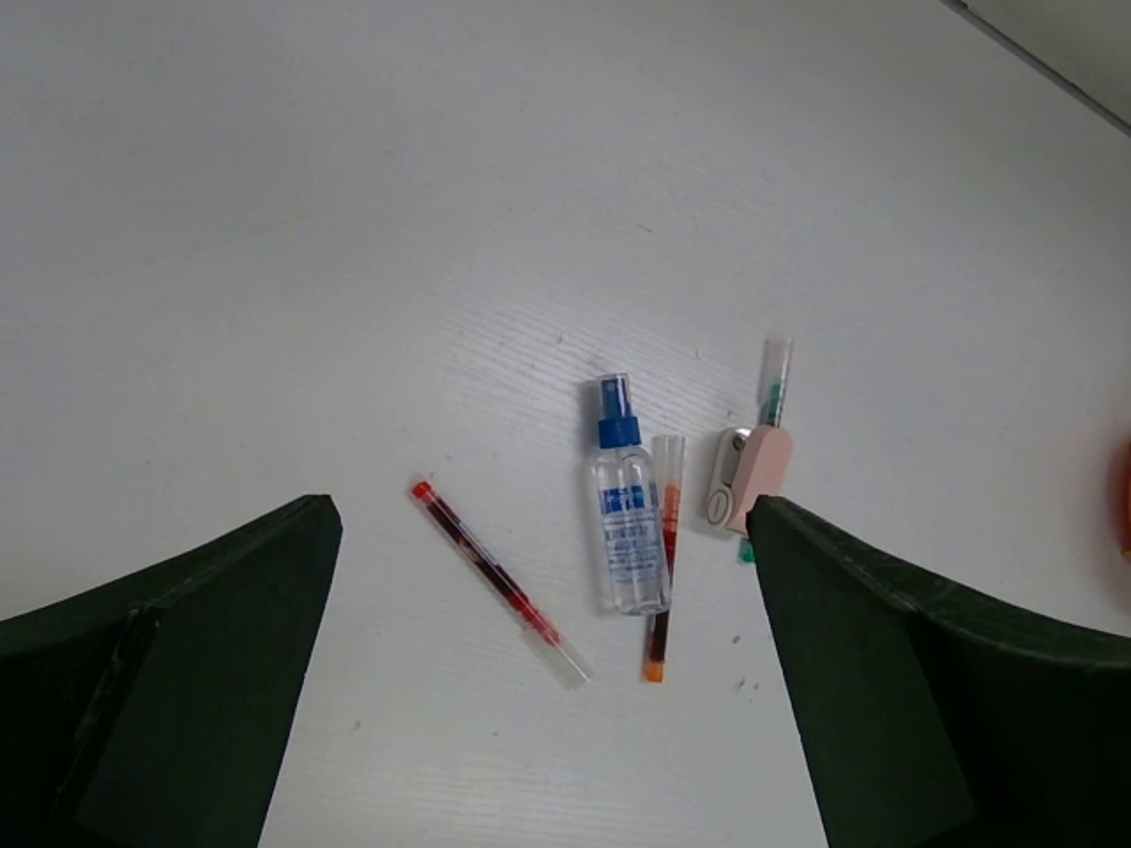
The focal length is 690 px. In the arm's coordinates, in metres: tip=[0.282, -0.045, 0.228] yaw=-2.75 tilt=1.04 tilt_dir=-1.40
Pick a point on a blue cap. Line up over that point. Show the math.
Blue cap: at (619, 428)
Where the gripper would land: (412, 509)
Error right in the image ≈ 0.105 m
Error up in the image ≈ 0.043 m
Image right, in the arm's axes = (cos(yaw), sin(yaw)) = (cos(-2.75), sin(-2.75)) = (-0.924, -0.382)
Image up, in the arm's axes = (-sin(yaw), cos(yaw)) = (0.382, -0.924)
Move = error right × image right + error up × image up = 0.105 × (-0.924, -0.382) + 0.043 × (0.382, -0.924) = (-0.081, -0.080) m
Goal = tip + move = (0.282, -0.045) + (-0.081, -0.080) = (0.201, -0.125) m
Length of the move = √((-0.081)² + (-0.080)²) = 0.114 m
Already lined up (within 0.02 m)? 0.114 ≥ 0.02, so no
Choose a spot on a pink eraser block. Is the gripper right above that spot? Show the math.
Pink eraser block: at (767, 451)
Where the gripper would land: (412, 509)
Error right in the image ≈ 0.190 m
Error up in the image ≈ 0.031 m
Image right, in the arm's axes = (cos(yaw), sin(yaw)) = (cos(-2.75), sin(-2.75)) = (-0.924, -0.382)
Image up, in the arm's axes = (-sin(yaw), cos(yaw)) = (0.382, -0.924)
Move = error right × image right + error up × image up = 0.190 × (-0.924, -0.382) + 0.031 × (0.382, -0.924) = (-0.164, -0.101) m
Goal = tip + move = (0.282, -0.045) + (-0.164, -0.101) = (0.118, -0.146) m
Length of the move = √((-0.164)² + (-0.101)²) = 0.193 m
Lined up (within 0.02 m)? 0.193 ≥ 0.02, so no
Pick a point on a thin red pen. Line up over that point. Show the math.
Thin red pen: at (562, 658)
Where the gripper would land: (412, 509)
Error right in the image ≈ 0.083 m
Error up in the image ≈ -0.082 m
Image right, in the arm's axes = (cos(yaw), sin(yaw)) = (cos(-2.75), sin(-2.75)) = (-0.924, -0.382)
Image up, in the arm's axes = (-sin(yaw), cos(yaw)) = (0.382, -0.924)
Move = error right × image right + error up × image up = 0.083 × (-0.924, -0.382) + (-0.082) × (0.382, -0.924) = (-0.108, 0.044) m
Goal = tip + move = (0.282, -0.045) + (-0.108, 0.044) = (0.174, -0.001) m
Length of the move = √((-0.108)² + 0.044²) = 0.117 m
Already lined up (within 0.02 m)? 0.117 ≥ 0.02, so no
